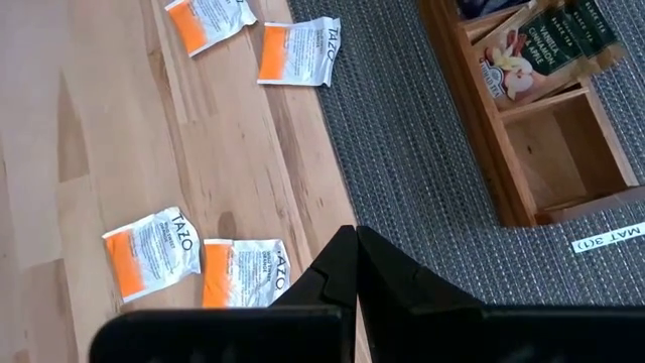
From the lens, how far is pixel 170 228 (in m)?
0.290

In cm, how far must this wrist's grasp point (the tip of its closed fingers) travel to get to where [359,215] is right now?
17.5

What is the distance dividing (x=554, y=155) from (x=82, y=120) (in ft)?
1.427

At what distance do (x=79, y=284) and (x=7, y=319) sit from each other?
0.070m

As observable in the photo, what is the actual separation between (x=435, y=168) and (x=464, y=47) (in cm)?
9.8

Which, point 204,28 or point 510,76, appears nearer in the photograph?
point 510,76

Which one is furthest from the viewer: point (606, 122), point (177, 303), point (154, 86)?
point (154, 86)

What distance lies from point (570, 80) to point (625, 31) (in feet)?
0.395

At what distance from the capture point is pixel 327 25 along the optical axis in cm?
30.7

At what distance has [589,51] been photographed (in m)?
0.225

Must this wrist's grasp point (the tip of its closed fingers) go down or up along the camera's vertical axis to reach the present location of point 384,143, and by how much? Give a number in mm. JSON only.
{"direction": "up", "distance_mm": 53}

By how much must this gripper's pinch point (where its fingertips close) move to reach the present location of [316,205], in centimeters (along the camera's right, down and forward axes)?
(-2.0, 0.1, 17.8)

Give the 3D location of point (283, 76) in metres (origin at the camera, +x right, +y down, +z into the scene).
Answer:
(-0.041, -0.099, 0.303)

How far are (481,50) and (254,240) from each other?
0.819 ft

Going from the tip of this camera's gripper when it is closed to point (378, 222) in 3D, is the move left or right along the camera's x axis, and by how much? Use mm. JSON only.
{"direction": "right", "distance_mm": 33}

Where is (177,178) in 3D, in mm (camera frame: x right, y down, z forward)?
(-138, -3, 301)

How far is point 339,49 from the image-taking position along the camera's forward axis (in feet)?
1.008

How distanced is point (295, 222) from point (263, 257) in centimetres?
4.0

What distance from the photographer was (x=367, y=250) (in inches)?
3.30

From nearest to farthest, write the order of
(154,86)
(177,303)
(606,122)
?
(606,122) < (177,303) < (154,86)

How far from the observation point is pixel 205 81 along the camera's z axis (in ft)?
1.028

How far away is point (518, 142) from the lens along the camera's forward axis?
270mm

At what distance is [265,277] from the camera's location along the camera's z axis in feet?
0.906

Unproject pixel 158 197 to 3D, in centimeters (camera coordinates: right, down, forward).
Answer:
(-15.6, 1.3, 29.9)

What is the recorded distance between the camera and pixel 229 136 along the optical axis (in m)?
0.303

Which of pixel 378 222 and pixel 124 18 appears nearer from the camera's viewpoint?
pixel 378 222
